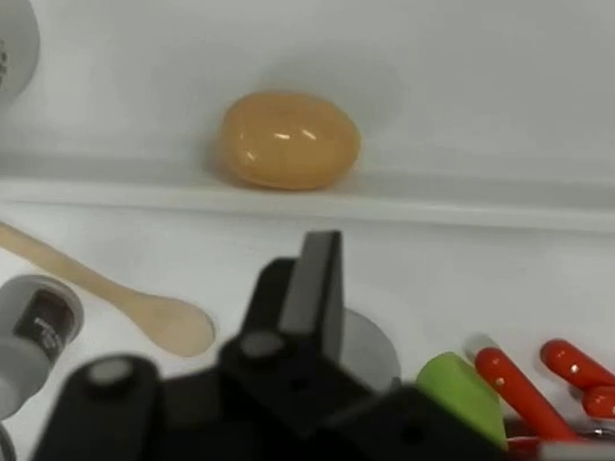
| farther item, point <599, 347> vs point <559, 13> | point <599, 347> |
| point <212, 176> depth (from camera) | 0.41 meters |
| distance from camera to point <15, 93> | 0.38 meters |
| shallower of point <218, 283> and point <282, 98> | point <282, 98> |
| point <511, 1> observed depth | 0.37 meters |
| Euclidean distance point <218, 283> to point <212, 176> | 0.06 meters |
